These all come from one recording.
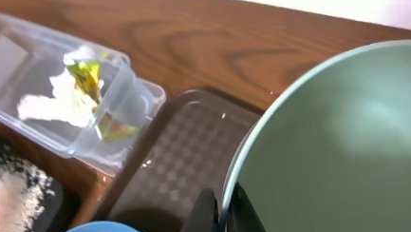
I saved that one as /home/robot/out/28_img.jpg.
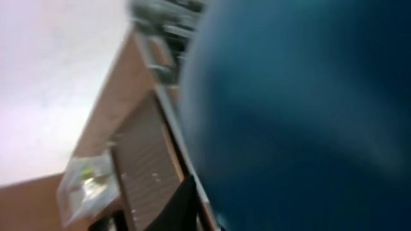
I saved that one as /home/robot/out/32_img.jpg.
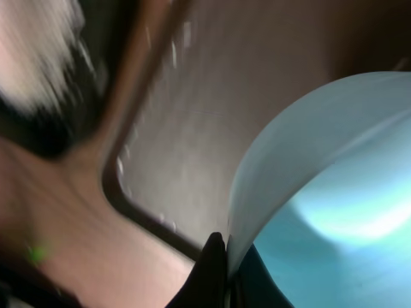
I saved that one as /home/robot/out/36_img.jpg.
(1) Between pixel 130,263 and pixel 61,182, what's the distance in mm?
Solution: Approximately 121 millimeters
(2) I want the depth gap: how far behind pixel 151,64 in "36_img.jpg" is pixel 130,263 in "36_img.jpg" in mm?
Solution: Approximately 60 millimeters
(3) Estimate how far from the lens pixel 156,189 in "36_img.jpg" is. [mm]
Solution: Approximately 291 millimeters
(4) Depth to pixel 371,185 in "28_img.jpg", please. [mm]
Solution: Approximately 136 millimeters
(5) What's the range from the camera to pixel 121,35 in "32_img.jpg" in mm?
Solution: Approximately 533 millimeters
